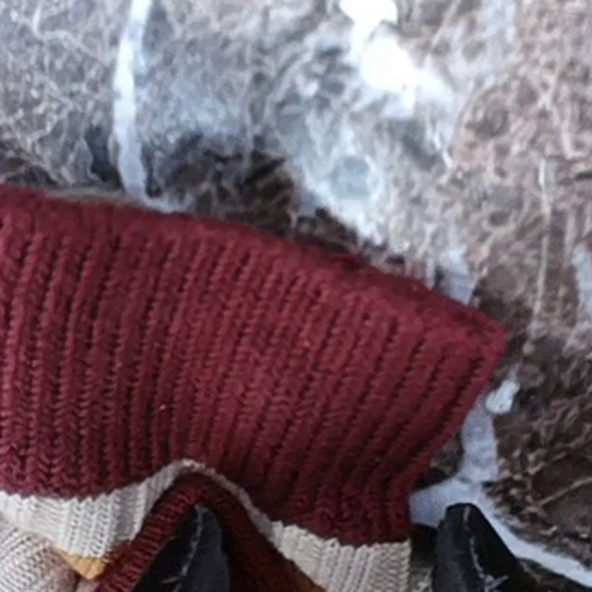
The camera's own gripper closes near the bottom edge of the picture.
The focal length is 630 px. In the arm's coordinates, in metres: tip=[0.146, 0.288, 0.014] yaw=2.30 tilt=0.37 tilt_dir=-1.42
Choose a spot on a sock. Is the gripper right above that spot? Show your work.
Sock: pixel (137, 365)
Spot straight below the gripper: (330, 574)
Error right in the picture ≈ -0.022 m
Error up in the picture ≈ 0.040 m
Picture right, in the arm's axes = (cos(yaw), sin(yaw)) = (cos(2.30), sin(2.30)) = (-0.666, 0.746)
Picture up, in the arm's axes = (-sin(yaw), cos(yaw)) = (-0.746, -0.666)
Move = error right · picture right + error up · picture up = -0.022 · (-0.666, 0.746) + 0.040 · (-0.746, -0.666) = (-0.015, -0.043) m
Goal = tip + move = (0.146, 0.288) + (-0.015, -0.043) = (0.131, 0.245) m
Length of the move = √((-0.015)² + (-0.043)²) = 0.046 m
Lined up (within 0.02 m)? 0.046 ≥ 0.02, so no
